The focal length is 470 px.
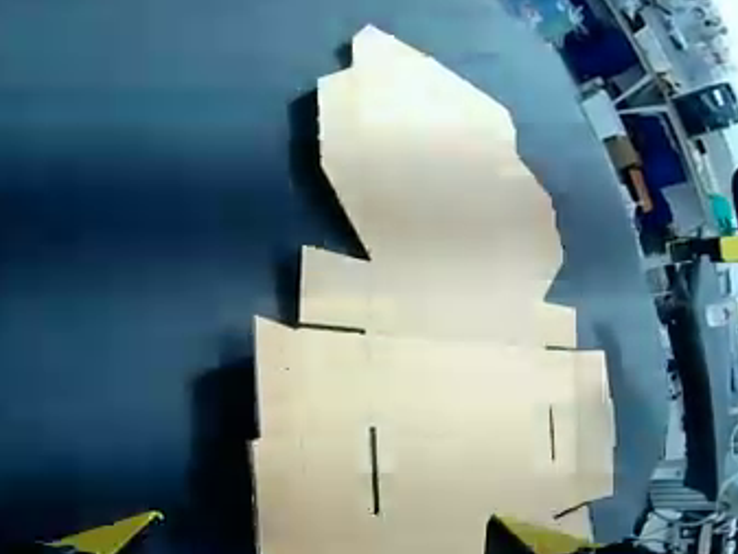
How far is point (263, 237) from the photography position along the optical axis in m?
0.212

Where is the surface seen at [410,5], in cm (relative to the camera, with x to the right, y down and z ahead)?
(4.4, -26.1, 38.7)

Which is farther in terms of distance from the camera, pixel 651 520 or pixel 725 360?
pixel 651 520

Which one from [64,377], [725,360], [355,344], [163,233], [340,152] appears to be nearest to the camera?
[64,377]

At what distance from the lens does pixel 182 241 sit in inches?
7.26

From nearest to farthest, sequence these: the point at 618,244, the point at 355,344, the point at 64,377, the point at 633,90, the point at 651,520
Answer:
the point at 64,377 < the point at 355,344 < the point at 618,244 < the point at 651,520 < the point at 633,90

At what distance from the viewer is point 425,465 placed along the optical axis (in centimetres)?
23.6

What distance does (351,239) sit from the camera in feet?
0.807

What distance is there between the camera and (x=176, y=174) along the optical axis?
0.626 feet

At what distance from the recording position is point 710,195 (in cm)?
330.6

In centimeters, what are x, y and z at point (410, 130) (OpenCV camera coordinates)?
(2.9, -10.1, 30.4)

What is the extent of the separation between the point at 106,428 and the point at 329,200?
0.518ft

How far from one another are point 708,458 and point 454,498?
140.1 centimetres

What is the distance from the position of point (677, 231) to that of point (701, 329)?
3316mm

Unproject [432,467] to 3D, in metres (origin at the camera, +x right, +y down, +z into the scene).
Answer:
(0.037, 0.104, 0.239)

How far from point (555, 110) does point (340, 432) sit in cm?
53.0

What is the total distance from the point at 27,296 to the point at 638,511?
0.644m

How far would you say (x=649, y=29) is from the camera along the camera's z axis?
10.430ft

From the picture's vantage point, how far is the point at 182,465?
6.17 inches

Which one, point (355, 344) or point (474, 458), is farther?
point (474, 458)

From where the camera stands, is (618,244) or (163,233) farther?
(618,244)

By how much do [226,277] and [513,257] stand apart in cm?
23.5

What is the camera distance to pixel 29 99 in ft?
0.501
